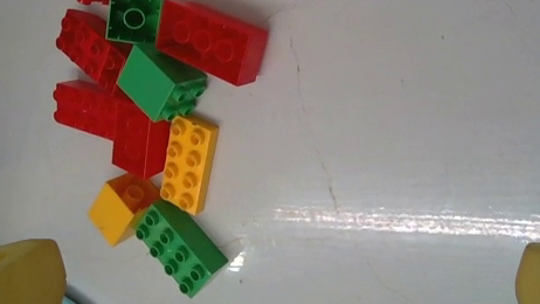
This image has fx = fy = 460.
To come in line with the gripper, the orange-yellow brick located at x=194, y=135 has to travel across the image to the right.
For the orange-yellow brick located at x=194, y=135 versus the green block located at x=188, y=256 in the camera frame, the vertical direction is up.
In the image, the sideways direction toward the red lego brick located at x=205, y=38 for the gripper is left.
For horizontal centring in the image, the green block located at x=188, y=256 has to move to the right.
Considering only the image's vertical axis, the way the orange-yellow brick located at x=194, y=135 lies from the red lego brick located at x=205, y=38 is down.
